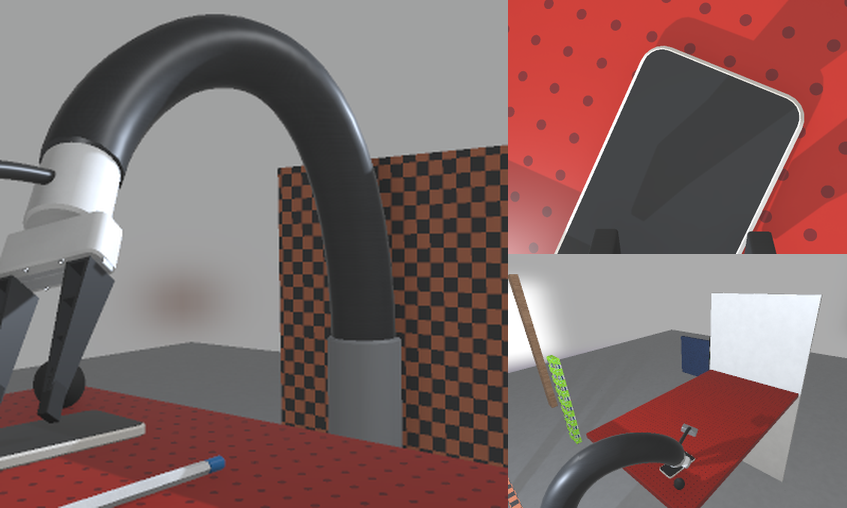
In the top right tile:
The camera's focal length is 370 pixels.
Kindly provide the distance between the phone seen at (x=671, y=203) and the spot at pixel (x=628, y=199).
About 19 mm, straight-line.
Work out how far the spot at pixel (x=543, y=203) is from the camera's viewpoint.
Somewhere near 172 mm.
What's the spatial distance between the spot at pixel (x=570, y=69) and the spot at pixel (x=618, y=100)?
Best guess: 28 mm.
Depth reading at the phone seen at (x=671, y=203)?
About 150 mm.
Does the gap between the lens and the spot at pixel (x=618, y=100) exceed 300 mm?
no
